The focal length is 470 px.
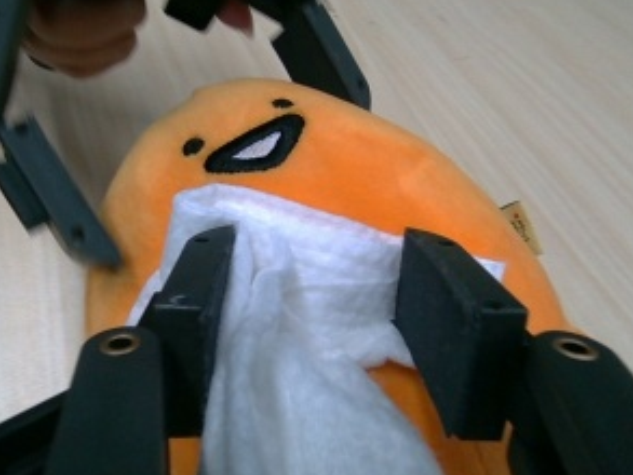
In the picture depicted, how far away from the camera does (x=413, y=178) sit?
0.106 m

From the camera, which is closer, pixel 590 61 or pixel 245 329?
pixel 245 329

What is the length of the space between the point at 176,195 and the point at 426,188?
5.7 cm

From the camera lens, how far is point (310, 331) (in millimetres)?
85

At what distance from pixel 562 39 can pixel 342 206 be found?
348mm

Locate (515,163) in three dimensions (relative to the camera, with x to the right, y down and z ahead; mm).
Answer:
(111, -42, 275)

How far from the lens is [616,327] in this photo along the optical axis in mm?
225

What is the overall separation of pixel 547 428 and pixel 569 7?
0.436 m

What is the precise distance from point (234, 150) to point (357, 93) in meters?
0.060

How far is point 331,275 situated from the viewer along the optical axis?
0.299ft

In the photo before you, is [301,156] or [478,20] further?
[478,20]

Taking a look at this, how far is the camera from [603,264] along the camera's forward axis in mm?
245

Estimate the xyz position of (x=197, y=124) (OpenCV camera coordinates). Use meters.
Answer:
(-0.030, -0.029, 0.116)

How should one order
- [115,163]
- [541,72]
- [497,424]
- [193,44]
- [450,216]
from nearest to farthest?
[497,424] < [450,216] < [115,163] < [193,44] < [541,72]

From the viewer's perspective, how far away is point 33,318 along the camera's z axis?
0.553 feet

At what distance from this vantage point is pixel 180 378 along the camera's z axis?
0.221 feet

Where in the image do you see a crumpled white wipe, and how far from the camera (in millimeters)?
(301, 329), 84 millimeters

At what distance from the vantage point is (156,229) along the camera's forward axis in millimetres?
107
